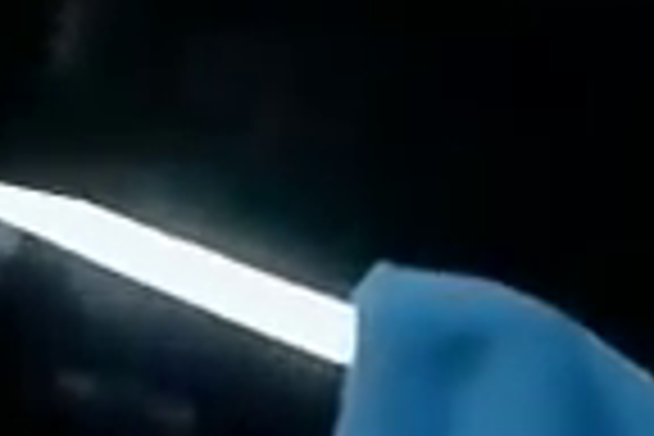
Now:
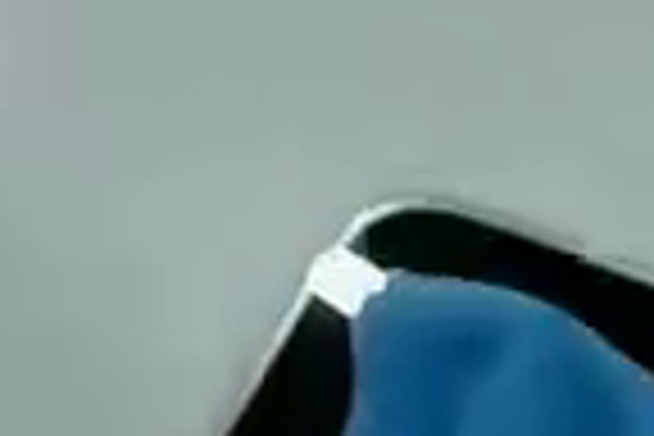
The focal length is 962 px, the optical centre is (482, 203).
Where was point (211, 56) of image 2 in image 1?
out of view
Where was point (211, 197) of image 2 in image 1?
out of view
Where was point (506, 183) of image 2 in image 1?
out of view
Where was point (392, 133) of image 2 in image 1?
out of view
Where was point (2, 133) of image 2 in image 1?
out of view
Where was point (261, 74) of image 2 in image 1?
out of view
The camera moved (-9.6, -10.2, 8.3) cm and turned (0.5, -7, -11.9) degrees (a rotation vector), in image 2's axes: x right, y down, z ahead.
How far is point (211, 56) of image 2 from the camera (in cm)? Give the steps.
Same point in image 1: out of view, so can't triangulate
Depth ≈ 21.0 cm
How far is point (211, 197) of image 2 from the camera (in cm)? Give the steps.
Same point in image 1: out of view, so can't triangulate
Depth ≈ 19.0 cm
